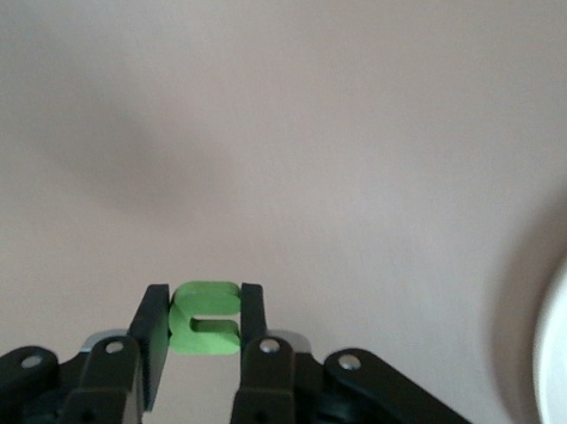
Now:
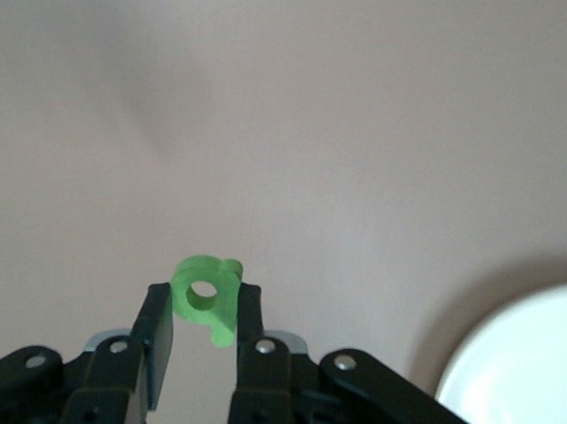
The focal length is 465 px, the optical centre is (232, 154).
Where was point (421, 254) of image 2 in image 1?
[459, 193]
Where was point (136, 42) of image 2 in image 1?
[31, 29]
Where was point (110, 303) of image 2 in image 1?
hidden
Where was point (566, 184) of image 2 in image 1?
out of view
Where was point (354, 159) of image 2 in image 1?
[337, 96]
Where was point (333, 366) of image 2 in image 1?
on the gripper
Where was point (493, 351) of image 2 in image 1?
out of view
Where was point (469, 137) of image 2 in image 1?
[475, 29]
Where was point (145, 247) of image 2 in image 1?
[112, 275]
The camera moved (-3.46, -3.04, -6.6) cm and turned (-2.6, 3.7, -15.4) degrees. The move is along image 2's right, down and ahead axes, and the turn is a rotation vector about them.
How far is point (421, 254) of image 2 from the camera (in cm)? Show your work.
In image 1: (459, 193)
Lens distortion: small
With the camera's turn undone = (459, 193) rotated by (2.6, -3.7, 15.4) degrees = (407, 224)
Shift in y = 224 - 254 = -30 px
Pixels from centre = 224 - 154 = 70 px
Depth = (focal length * move down - pixels from centre * move ahead) / shift = (465 * (-3.04) - 70 * (-6.6)) / (-30) = (-1413.6 - (-462)) / (-30) = -951.6 / (-30) = 31.7 cm
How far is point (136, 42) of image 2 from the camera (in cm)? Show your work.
In image 1: (31, 29)
Lens distortion: small
With the camera's turn undone = (31, 29) rotated by (2.6, -3.7, 15.4) degrees = (37, -53)
Shift in x = 37 - 136 = -99 px
Pixels from centre = 37 - 232 = -195 px
Depth = (focal length * move right - pixels from centre * move ahead) / shift = (465 * (-3.46) - (-195) * (-6.6)) / (-99) = (-1608.9 - 1287) / (-99) = -2895.9 / (-99) = 29.3 cm
